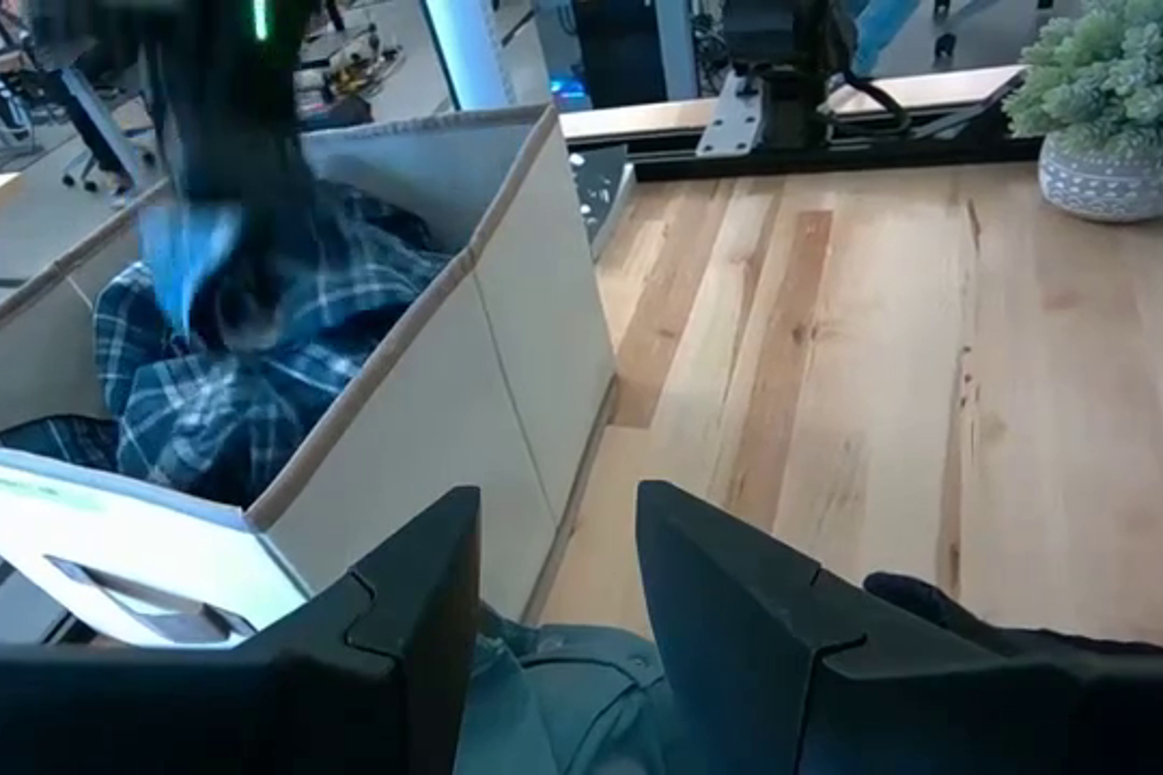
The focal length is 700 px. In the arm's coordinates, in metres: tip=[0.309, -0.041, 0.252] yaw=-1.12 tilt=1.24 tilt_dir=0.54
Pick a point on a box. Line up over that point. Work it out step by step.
Box: pixel (438, 410)
Going straight down, the gripper lands: below the picture
Error right in the picture ≈ -0.059 m
Error up in the picture ≈ 0.151 m
Picture right, in the arm's axes = (cos(yaw), sin(yaw)) = (cos(-1.12), sin(-1.12)) = (0.436, -0.900)
Picture up, in the arm's axes = (-sin(yaw), cos(yaw)) = (0.900, 0.436)
Move = error right × picture right + error up × picture up = -0.059 × (0.436, -0.900) + 0.151 × (0.900, 0.436) = (0.110, 0.119) m
New position = tip + move = (0.309, -0.041) + (0.110, 0.119) = (0.419, 0.078) m
Distance to move = √(0.110² + 0.119²) = 0.162 m
Lined up before the move (within 0.02 m)? 0.162 ≥ 0.02, so no
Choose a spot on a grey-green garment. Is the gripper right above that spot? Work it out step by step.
Grey-green garment: pixel (580, 668)
Going straight down, the gripper lands: below the picture
Error right in the picture ≈ -0.021 m
Error up in the picture ≈ 0.072 m
Picture right, in the arm's axes = (cos(yaw), sin(yaw)) = (cos(-1.12), sin(-1.12)) = (0.436, -0.900)
Picture up, in the arm's axes = (-sin(yaw), cos(yaw)) = (0.900, 0.436)
Move = error right × picture right + error up × picture up = -0.021 × (0.436, -0.900) + 0.072 × (0.900, 0.436) = (0.056, 0.050) m
New position = tip + move = (0.309, -0.041) + (0.056, 0.050) = (0.365, 0.009) m
Distance to move = √(0.056² + 0.050²) = 0.075 m
Lined up (within 0.02 m)? 0.075 ≥ 0.02, so no
